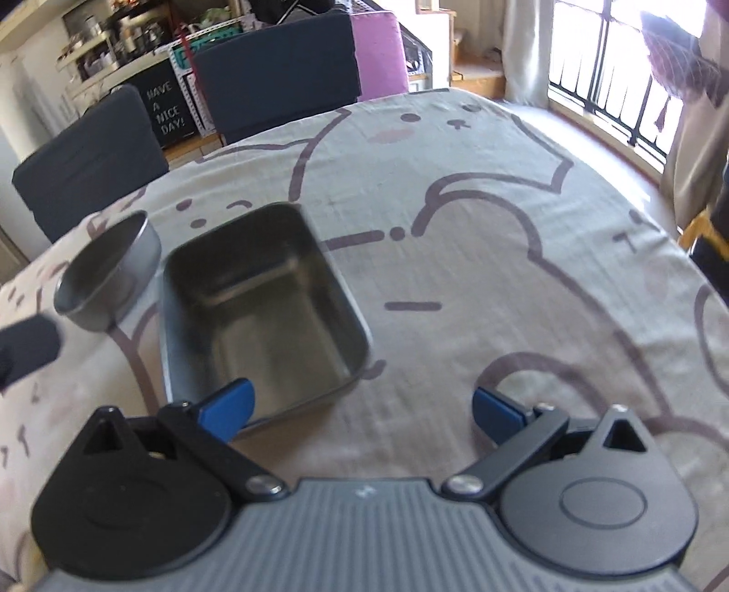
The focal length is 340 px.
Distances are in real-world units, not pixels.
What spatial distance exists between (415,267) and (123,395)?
22.8 centimetres

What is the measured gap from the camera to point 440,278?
21.8cm

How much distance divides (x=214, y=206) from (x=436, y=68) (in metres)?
2.071

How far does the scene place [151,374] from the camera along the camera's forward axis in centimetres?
20.0

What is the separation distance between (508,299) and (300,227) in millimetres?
136

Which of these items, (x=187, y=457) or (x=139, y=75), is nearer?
(x=187, y=457)

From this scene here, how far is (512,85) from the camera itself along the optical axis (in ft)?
6.028

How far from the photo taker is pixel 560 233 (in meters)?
0.229

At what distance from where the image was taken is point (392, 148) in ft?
1.024

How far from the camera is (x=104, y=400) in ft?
0.627

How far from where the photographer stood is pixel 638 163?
4.757ft

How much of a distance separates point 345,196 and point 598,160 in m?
2.044

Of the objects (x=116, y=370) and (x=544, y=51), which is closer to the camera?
(x=116, y=370)

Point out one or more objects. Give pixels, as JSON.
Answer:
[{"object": "bowl", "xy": [110, 273]}]

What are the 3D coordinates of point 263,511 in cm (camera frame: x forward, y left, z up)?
(4.8, 1.7, -3.4)

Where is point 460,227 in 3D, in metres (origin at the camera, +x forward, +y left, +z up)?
(0.242, -0.072, 0.062)

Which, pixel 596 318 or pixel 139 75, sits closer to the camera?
pixel 596 318

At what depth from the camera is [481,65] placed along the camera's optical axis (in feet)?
6.287
